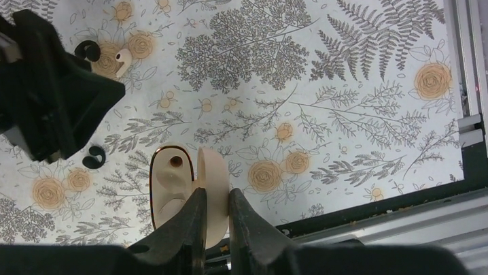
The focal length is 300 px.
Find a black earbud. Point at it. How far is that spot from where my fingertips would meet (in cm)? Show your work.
Where the fingertips would meet: pixel (217, 195), depth ≈ 14.9 cm
Black earbud: pixel (91, 163), depth ≈ 33.8 cm
Forward = object depth − fingertip depth = 33.8 − 14.9 = 18.9 cm
Right of the fingertips ≈ -14.7 cm
Down from the fingertips ≈ -1.4 cm
Total distance = √(forward² + right² + down²) = √(18.9² + (-14.7)² + (-1.4)²) = 24.0 cm
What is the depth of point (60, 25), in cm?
31.9
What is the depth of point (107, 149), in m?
0.343
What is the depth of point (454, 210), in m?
0.354
